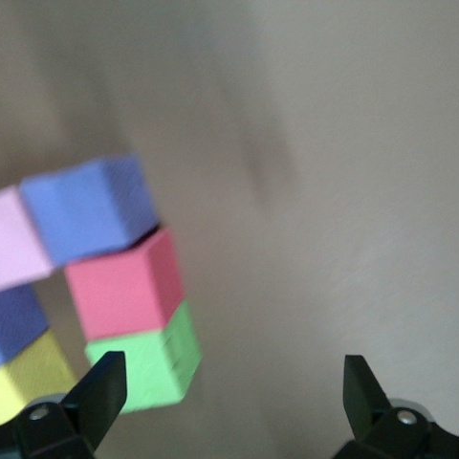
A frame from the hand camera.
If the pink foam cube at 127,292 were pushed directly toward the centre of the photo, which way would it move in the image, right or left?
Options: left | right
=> right
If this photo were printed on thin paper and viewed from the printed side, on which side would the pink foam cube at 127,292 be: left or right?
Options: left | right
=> left
